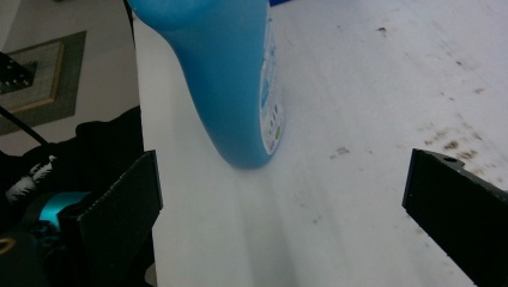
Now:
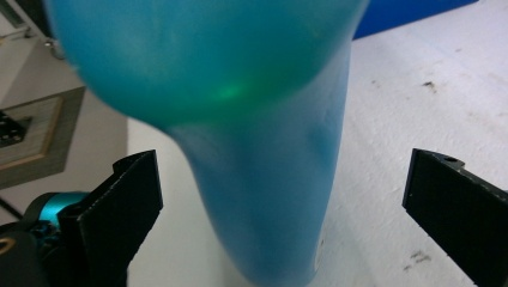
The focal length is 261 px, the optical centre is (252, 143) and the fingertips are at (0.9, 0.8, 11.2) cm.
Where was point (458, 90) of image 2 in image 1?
[403, 34]
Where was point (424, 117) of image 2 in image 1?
[371, 56]
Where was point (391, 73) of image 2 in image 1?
[354, 19]
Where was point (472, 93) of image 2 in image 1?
[413, 37]
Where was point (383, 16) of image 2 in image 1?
out of view
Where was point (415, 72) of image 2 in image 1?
[373, 19]
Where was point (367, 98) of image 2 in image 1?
[330, 40]
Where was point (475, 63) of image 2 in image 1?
[423, 12]
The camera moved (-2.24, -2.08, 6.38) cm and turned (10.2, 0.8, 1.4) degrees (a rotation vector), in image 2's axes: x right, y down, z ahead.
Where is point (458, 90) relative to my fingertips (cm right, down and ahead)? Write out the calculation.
Match in image 1: (403, 34)
Lens distortion: small
Without the rotation = (403, 34) rotated by (-10.2, -0.8, -1.4) degrees = (388, 83)
Parallax in x = 388 − 458 = -70 px
Pixels from centre = 388 − 252 = 136 px
Depth = (focal length × move right − pixels from centre × move ahead) ÷ parallax = (261 × (-2.24) − 136 × 6.38) ÷ (-70) = (-584.64 − 867.68) ÷ (-70) = -1452.32 ÷ (-70) = 20.7 cm
Right of the camera ≈ 16.5 cm
Down from the camera ≈ -4.3 cm
From the fingertips = (right, down, depth) − fingertips = (16.5, -4.3, 20.7) − (0.9, 0.8, 11.2) = (15.6, -5.1, 9.5) cm
If I closed now, would that point be between the fingertips? no
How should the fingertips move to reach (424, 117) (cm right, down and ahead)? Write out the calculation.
Match in image 1: (371, 56)
Lens distortion: small
Without the rotation = (371, 56) rotated by (-10.2, -0.8, -1.4) degrees = (360, 103)
Parallax in x = 360 − 424 = -64 px
Pixels from centre = 360 − 252 = 108 px
Depth = (focal length × move right − pixels from centre × move ahead) ÷ parallax = (261 × (-2.24) − 108 × 6.38) ÷ (-64) = (-584.64 − 689.04) ÷ (-64) = -1273.68 ÷ (-64) = 19.9 cm
Right of the camera ≈ 13.3 cm
Down from the camera ≈ -2.0 cm
From the fingertips = (right, down, depth) − fingertips = (13.3, -2.0, 19.9) − (0.9, 0.8, 11.2) = (12.4, -2.8, 8.7) cm
If I closed now, would that point be between the fingertips? no
